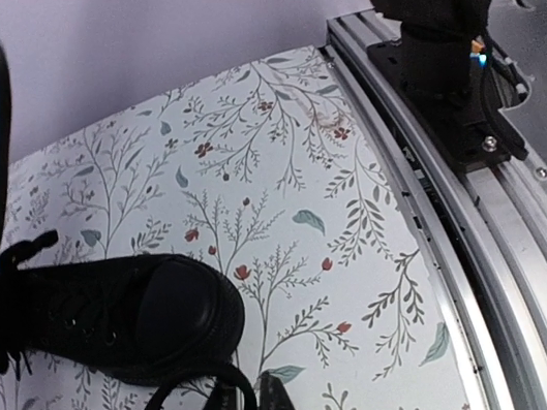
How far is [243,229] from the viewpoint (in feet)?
0.84

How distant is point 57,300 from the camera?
0.629ft

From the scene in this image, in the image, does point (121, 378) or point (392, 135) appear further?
point (392, 135)

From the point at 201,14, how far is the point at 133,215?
0.919 ft

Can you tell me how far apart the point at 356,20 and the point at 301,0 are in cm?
7.8

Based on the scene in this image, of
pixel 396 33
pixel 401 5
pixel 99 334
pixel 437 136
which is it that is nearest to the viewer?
pixel 99 334

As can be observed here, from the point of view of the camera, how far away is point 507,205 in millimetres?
209

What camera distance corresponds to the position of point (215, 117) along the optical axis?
358 mm

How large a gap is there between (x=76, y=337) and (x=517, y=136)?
1.127ft

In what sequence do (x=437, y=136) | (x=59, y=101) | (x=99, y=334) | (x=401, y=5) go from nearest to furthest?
1. (x=99, y=334)
2. (x=401, y=5)
3. (x=437, y=136)
4. (x=59, y=101)

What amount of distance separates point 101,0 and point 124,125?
0.561 feet

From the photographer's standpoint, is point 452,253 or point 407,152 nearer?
point 452,253

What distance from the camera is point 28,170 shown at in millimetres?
422

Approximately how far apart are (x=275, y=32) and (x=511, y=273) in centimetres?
40.4

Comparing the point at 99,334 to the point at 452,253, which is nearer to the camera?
the point at 99,334

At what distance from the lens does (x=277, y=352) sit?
0.19 metres

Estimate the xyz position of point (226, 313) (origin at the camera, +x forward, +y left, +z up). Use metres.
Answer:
(0.184, 0.025, -0.059)

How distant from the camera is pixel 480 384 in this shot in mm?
160

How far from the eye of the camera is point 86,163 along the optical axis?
14.87 inches

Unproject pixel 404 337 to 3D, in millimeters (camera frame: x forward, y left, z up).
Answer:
(180, -75, -73)

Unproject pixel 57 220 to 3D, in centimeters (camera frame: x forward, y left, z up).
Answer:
(32.8, 23.1, -1.6)

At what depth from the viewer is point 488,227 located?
0.21 meters
